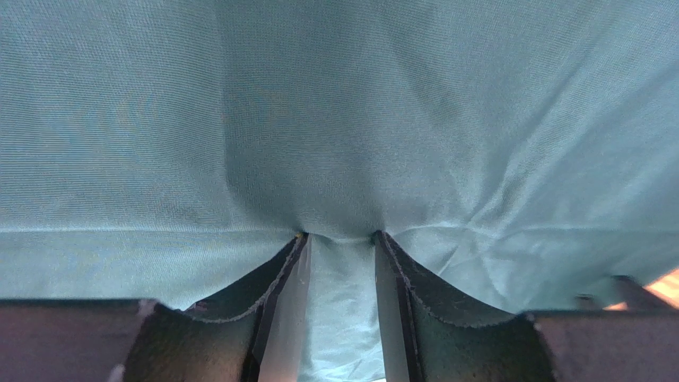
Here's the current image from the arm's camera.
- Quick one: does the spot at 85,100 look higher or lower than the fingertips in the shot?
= Higher.
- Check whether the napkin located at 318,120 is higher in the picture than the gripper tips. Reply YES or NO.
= YES.
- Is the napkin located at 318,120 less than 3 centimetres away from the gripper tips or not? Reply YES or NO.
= NO.
